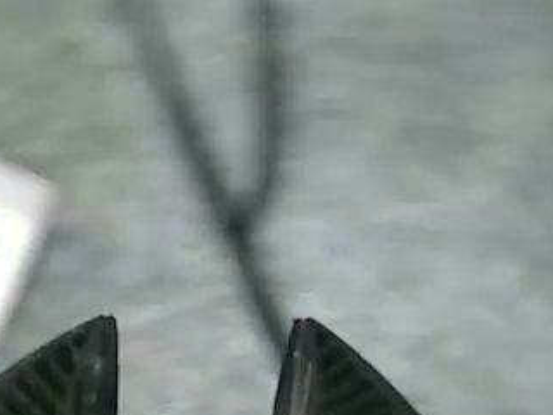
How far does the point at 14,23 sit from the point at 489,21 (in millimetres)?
105

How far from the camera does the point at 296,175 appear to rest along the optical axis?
18.6cm

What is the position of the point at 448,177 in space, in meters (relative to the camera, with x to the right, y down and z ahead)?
(0.039, -0.007, 0.188)

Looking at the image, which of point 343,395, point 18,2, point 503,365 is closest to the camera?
point 343,395

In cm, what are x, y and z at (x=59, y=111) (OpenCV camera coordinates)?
(-5.1, -2.3, 18.0)

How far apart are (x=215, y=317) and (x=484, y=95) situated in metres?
0.081

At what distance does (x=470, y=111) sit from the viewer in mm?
184

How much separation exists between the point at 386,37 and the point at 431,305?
6.6 cm

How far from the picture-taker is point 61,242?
0.188 metres

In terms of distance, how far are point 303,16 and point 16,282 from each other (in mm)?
88

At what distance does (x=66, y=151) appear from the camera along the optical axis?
183mm

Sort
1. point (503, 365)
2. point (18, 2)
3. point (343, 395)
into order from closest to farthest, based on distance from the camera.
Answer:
point (343, 395)
point (18, 2)
point (503, 365)

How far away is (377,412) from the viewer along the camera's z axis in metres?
0.109

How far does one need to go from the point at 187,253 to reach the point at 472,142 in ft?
0.230

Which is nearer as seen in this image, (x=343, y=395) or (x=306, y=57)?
(x=343, y=395)

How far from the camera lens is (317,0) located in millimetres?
175

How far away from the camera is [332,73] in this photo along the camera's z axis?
0.588 ft

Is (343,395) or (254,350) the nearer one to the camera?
(343,395)

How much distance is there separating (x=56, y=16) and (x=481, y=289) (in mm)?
119

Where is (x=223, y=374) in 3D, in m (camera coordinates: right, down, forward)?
(-0.013, 0.043, 0.200)

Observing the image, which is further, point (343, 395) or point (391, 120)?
point (391, 120)

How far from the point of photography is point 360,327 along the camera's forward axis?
0.199 meters

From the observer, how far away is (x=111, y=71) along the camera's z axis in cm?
17.8
